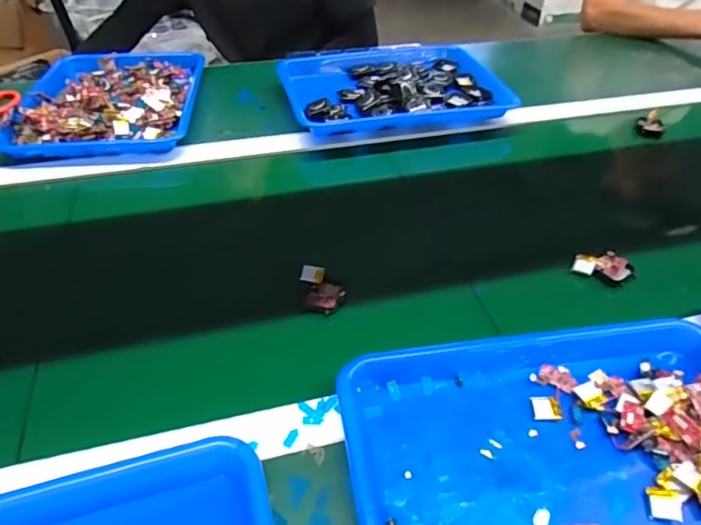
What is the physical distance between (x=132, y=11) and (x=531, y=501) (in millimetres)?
1149

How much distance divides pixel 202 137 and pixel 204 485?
0.51m

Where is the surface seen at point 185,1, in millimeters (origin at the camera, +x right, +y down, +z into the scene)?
(-337, -532, 1065)

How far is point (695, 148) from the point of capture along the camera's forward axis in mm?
1198

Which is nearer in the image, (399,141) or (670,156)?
(399,141)

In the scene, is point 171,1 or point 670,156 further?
point 670,156

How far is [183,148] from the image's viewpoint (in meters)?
0.71

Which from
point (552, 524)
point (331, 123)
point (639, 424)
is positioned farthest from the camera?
point (331, 123)

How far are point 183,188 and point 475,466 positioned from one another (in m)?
0.53

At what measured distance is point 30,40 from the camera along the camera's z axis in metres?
1.65

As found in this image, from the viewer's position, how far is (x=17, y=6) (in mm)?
1585

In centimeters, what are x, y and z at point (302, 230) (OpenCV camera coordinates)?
(-10.2, -6.9, 111.5)

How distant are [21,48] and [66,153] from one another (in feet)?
4.25

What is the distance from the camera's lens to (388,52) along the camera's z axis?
91.2 cm

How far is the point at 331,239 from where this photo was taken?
1099 millimetres

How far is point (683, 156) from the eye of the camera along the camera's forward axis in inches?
47.82

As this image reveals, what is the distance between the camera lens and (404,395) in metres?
0.42

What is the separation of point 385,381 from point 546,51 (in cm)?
104.2

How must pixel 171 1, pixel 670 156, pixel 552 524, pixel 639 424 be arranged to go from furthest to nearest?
1. pixel 670 156
2. pixel 171 1
3. pixel 639 424
4. pixel 552 524

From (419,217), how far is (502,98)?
0.31 metres

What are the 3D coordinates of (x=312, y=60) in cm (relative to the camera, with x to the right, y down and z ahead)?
(-6.3, -33.8, 87.2)

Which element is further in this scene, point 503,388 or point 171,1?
point 171,1

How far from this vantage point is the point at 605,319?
787 mm
